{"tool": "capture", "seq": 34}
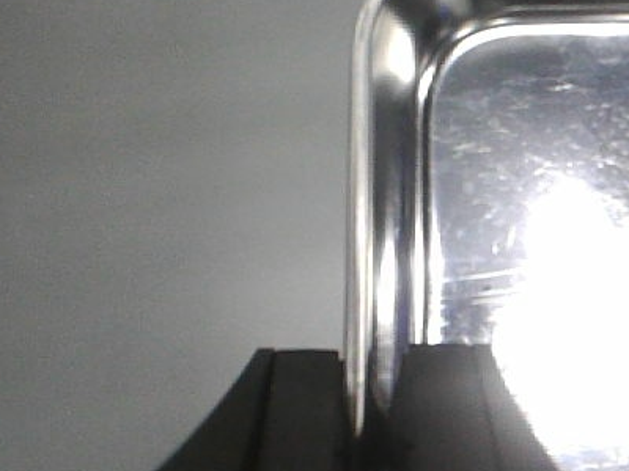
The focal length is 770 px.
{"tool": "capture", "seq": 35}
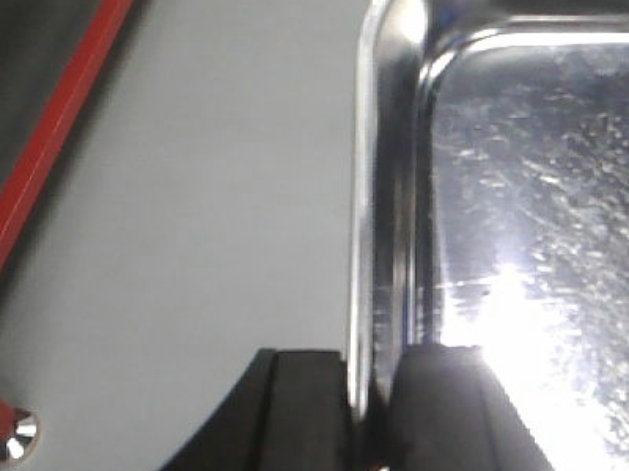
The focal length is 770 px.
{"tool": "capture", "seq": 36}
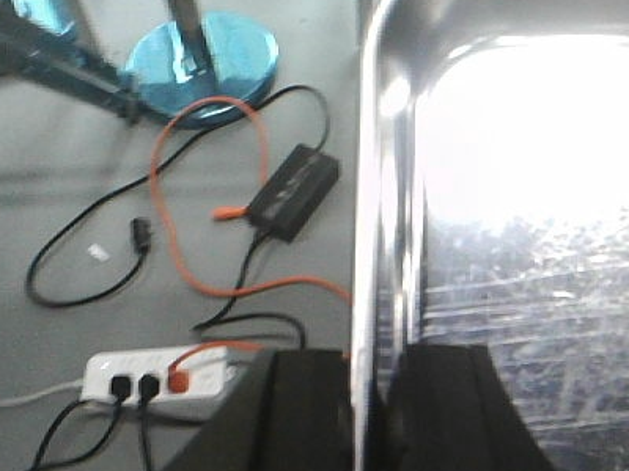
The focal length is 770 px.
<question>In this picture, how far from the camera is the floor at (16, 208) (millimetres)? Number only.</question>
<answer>1384</answer>
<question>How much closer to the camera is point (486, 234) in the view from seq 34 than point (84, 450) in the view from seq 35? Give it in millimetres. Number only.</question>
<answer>993</answer>
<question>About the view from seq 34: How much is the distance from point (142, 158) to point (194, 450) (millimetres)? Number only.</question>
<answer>1450</answer>
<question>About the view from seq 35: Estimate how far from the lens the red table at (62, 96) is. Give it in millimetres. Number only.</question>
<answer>1352</answer>
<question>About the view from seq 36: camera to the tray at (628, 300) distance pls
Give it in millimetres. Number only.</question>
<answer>193</answer>
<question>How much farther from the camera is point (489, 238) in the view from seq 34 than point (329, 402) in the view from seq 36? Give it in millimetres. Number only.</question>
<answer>84</answer>
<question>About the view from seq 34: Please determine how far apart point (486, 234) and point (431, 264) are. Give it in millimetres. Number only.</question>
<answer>16</answer>
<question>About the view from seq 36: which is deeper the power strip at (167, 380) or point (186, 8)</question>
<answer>point (186, 8)</answer>
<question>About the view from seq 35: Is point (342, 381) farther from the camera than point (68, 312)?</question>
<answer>no</answer>
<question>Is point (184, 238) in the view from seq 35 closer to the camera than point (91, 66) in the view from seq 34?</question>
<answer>yes</answer>
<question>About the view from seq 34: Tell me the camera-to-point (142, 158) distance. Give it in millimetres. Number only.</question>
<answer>1505</answer>
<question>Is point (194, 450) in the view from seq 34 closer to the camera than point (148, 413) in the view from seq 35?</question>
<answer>yes</answer>
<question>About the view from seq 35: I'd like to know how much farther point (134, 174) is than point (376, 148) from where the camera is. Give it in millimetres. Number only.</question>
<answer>1250</answer>
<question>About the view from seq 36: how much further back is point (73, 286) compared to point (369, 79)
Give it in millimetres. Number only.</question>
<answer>1090</answer>
